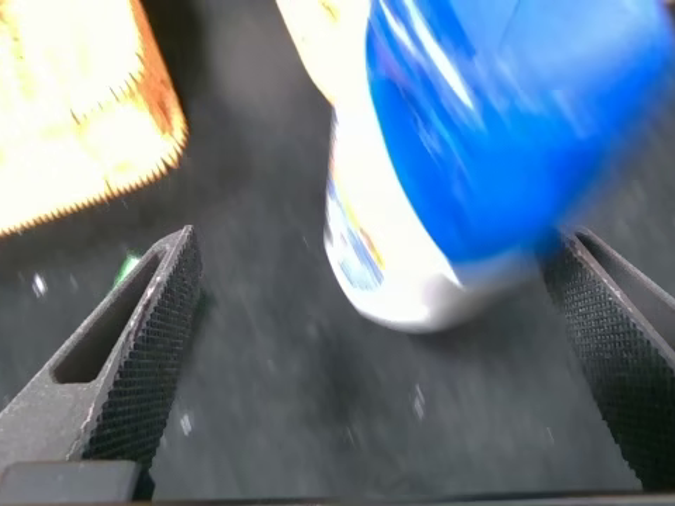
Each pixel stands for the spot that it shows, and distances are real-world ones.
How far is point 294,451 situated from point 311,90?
168mm

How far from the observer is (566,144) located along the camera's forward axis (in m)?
0.07

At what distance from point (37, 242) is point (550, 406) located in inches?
9.56

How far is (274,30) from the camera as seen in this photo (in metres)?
0.23

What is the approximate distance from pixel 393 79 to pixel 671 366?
6.4 centimetres

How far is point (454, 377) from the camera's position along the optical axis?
200 millimetres

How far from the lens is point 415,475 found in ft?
0.62

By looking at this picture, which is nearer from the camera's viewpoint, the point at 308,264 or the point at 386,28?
the point at 386,28

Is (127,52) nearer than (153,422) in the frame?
No

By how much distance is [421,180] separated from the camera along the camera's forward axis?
3.00 inches

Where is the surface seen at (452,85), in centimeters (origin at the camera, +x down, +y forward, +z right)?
(-2.5, 6.6, 1.7)

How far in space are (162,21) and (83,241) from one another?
0.393 feet

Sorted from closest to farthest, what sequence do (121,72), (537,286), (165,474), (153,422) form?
(153,422), (121,72), (165,474), (537,286)

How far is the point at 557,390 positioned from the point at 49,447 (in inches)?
7.79

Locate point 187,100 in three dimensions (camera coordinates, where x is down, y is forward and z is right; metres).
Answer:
(-0.075, 0.223, -0.074)

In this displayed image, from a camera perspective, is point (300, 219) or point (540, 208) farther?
point (300, 219)

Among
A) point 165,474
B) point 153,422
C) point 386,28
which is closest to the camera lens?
point 386,28

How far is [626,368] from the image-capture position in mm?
83

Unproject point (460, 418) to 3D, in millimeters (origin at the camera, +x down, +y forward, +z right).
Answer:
(71, 196, 53)

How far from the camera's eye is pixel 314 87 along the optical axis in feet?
0.74

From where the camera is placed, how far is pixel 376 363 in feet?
0.66

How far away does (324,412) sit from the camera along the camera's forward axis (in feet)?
0.63

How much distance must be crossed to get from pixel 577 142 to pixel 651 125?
0.21 metres
